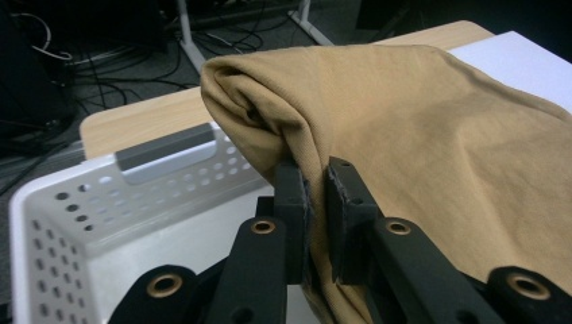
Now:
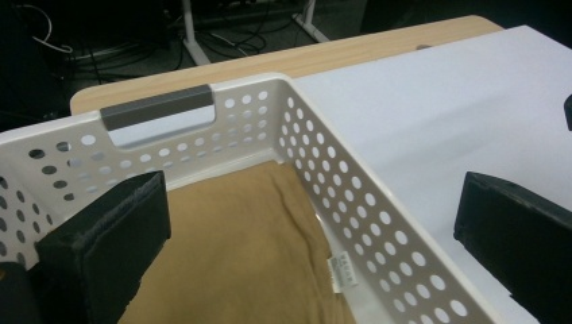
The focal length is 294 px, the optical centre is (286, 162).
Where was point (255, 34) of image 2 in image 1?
[252, 33]
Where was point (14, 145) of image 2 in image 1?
[43, 191]
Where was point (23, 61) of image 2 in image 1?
[24, 71]
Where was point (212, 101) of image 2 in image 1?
[213, 138]
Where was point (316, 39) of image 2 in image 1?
[312, 37]
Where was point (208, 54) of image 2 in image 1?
[205, 55]
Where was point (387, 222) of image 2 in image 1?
hidden
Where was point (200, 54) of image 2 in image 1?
[197, 56]
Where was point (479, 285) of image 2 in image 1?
hidden
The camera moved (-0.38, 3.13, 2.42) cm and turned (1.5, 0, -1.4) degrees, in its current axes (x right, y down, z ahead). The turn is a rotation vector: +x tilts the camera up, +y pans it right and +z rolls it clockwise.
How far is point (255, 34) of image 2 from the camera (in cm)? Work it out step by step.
In image 1: (252, 33)
Lens distortion: small
With the camera's turn undone = (252, 33) rotated by (-1.5, 0, 1.4) degrees = (255, 41)
Shift in y = 41 − 34 = 7 px, too small to triangulate
Estimated depth ≈ 175.8 cm
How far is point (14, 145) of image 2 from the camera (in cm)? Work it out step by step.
In image 1: (43, 191)
Lens distortion: small
With the camera's turn undone = (43, 191) rotated by (-1.5, 0, 1.4) degrees = (42, 193)
Shift in y = 193 − 145 = 48 px
Pixels from centre = 193 − 162 = 31 px
Depth = (focal length × move down − pixels from centre × move ahead) ÷ shift = (294 × 3.13 − 31 × 2.42) ÷ 48 = (920.22 − 75.02) ÷ 48 = 845.2 ÷ 48 = 17.6 cm
